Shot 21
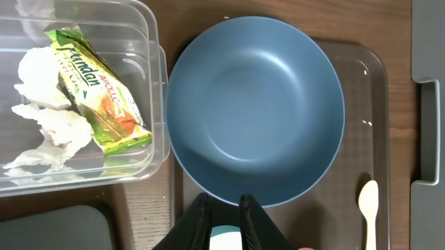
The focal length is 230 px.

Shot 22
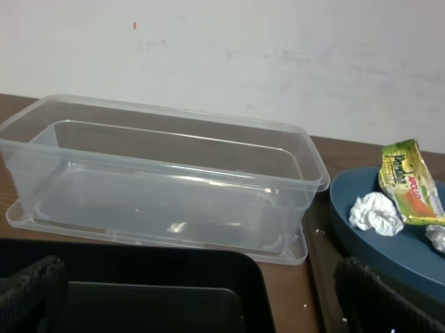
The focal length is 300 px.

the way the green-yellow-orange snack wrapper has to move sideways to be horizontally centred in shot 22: left.
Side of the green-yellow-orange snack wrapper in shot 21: left.
